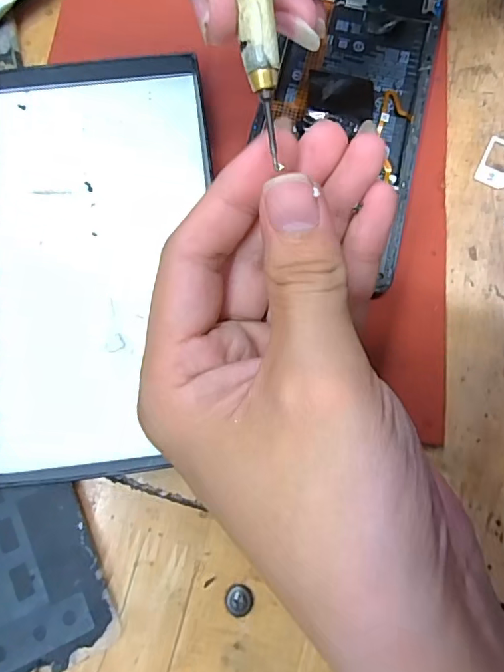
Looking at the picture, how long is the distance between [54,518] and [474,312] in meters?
0.197

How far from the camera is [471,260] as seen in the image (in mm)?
226

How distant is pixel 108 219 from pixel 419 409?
15.7 cm

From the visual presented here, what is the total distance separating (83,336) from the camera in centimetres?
20.7

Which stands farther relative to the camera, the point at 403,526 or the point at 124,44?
the point at 124,44

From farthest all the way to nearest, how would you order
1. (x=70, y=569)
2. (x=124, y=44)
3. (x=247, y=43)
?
(x=124, y=44)
(x=70, y=569)
(x=247, y=43)

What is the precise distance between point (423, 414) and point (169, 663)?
137 mm

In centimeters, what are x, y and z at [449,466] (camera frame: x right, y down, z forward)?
(8.1, 5.0, 21.9)

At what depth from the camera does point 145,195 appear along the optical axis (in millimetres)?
209

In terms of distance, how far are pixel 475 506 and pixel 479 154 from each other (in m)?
0.157

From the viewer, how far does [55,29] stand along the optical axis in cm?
22.7

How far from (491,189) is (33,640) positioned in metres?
0.269

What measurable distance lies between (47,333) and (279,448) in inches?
5.20

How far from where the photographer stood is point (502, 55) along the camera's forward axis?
23.4cm

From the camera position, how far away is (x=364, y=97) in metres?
0.211

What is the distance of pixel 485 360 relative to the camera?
223mm

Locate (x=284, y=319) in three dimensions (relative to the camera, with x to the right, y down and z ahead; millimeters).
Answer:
(8, -6, 129)

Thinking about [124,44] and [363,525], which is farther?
[124,44]

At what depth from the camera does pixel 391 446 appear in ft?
0.391

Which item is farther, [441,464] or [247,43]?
[441,464]

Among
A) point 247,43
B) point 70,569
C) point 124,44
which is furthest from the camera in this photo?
point 124,44

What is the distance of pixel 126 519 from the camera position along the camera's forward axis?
21.3 centimetres

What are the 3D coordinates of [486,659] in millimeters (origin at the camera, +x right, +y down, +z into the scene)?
(55, 74, 136)
